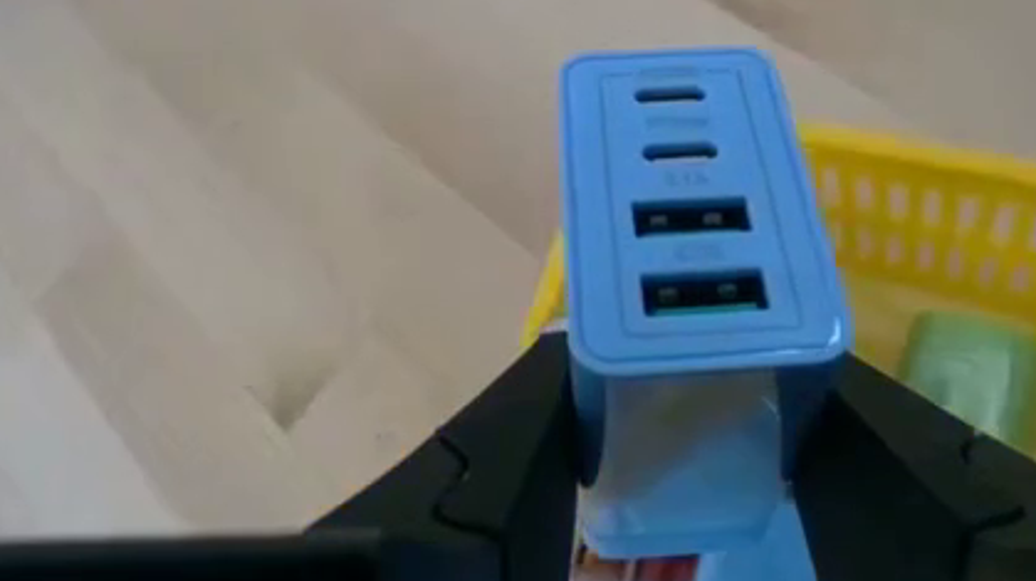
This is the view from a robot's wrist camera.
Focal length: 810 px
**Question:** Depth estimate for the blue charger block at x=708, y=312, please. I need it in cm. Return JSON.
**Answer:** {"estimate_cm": 7.9}

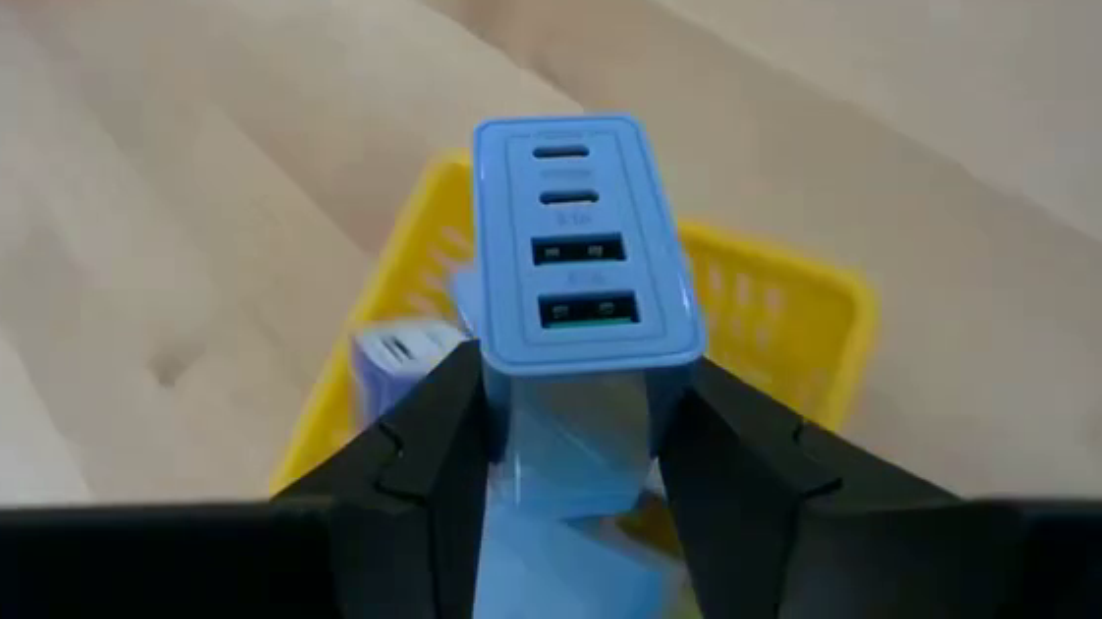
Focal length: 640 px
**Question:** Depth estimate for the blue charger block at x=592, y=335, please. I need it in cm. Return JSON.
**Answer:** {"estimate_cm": 8.0}

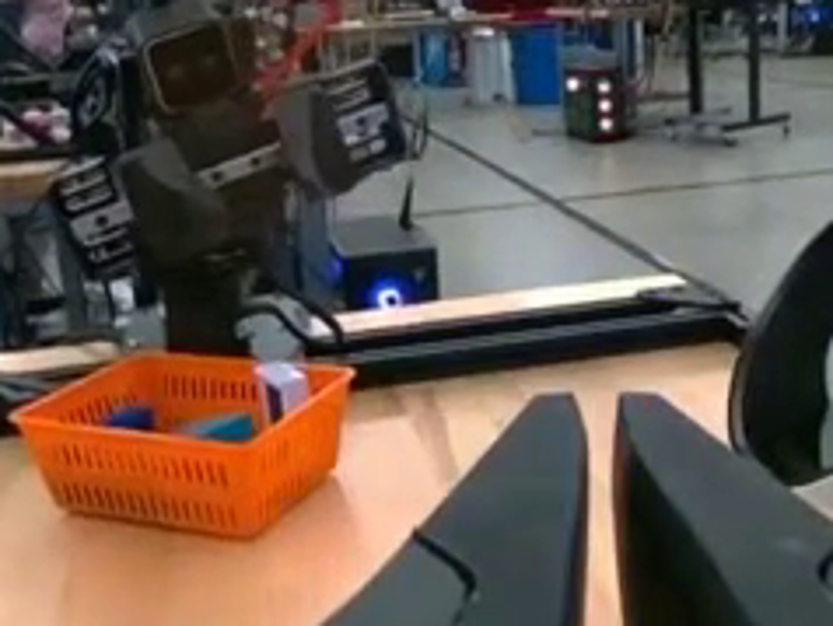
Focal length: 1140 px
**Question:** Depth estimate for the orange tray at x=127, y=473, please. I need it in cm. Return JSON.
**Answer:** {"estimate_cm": 57.3}

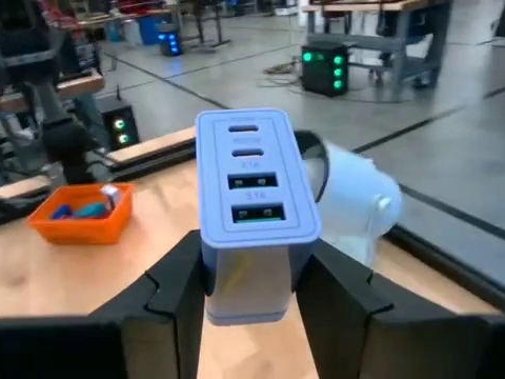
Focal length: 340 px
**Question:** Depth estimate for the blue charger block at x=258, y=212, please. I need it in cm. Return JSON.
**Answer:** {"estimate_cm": 8.3}

